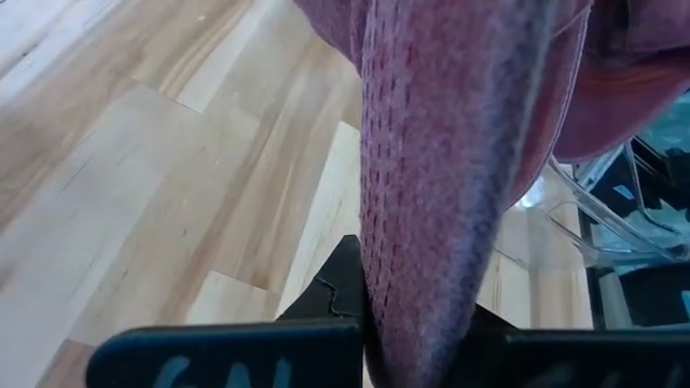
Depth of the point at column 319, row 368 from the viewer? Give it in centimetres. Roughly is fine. Maybe 4 cm.
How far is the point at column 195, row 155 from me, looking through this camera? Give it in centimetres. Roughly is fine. The point at column 195, row 155 sits about 21 cm away.
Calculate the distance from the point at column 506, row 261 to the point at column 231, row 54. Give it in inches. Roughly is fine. They're about 11 in apart.
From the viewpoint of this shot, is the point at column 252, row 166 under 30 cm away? Yes.
